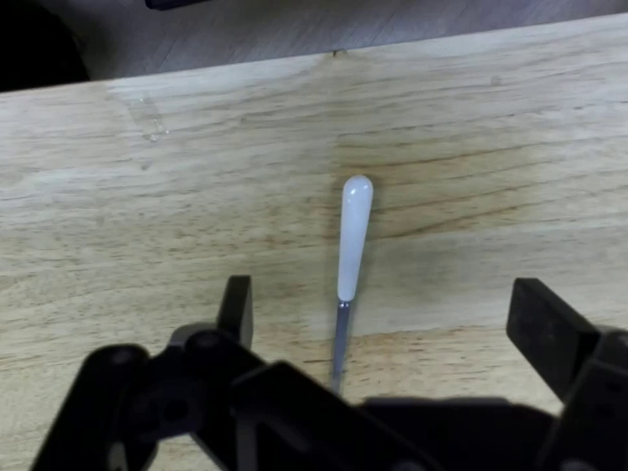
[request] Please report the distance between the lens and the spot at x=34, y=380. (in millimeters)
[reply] 251mm
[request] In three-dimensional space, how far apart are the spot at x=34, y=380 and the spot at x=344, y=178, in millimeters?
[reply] 196mm
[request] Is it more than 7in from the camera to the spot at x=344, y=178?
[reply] yep
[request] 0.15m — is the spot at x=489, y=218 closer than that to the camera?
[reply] nope
